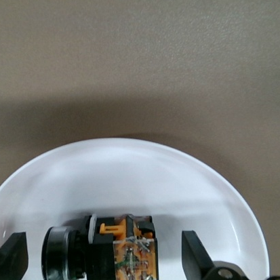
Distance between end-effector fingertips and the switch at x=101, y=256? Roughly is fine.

The gap is 17 millimetres.

